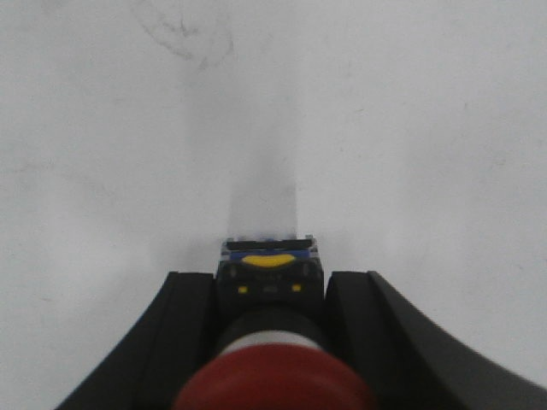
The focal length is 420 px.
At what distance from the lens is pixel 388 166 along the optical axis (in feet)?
0.493

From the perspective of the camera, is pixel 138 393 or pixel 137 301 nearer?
pixel 138 393

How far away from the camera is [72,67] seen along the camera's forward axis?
0.133 meters

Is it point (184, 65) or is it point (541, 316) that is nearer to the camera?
point (184, 65)

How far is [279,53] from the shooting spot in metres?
0.138

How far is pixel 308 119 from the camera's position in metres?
0.144

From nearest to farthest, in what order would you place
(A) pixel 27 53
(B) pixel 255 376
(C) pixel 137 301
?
1. (B) pixel 255 376
2. (A) pixel 27 53
3. (C) pixel 137 301

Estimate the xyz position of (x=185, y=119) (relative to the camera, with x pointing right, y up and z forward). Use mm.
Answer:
(-29, 24, 140)

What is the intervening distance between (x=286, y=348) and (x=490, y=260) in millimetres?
118

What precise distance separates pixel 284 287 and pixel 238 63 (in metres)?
0.073

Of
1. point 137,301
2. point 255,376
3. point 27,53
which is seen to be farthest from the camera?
point 137,301

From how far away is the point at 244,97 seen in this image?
0.140 metres

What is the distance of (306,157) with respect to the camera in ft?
0.481

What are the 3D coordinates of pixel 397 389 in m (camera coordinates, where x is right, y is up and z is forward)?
(0.022, -0.035, 0.075)

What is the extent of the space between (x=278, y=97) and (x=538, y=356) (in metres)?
0.147

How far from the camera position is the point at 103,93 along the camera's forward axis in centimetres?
13.5

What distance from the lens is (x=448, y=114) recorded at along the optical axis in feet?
0.487

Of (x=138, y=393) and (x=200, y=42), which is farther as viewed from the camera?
(x=200, y=42)

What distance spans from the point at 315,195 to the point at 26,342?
0.376 ft

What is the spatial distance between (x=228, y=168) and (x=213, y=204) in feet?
0.045

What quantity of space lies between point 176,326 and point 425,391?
0.166 feet

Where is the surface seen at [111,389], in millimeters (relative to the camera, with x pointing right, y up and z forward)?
(-27, -33, 71)

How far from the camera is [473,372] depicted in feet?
0.229
